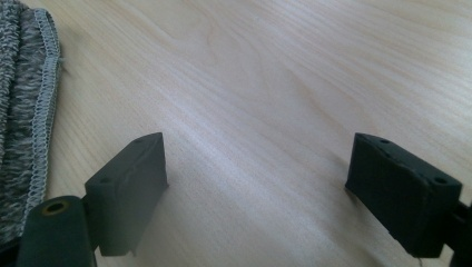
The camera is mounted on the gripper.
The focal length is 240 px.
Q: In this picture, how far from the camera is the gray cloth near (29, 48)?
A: 4.9 inches
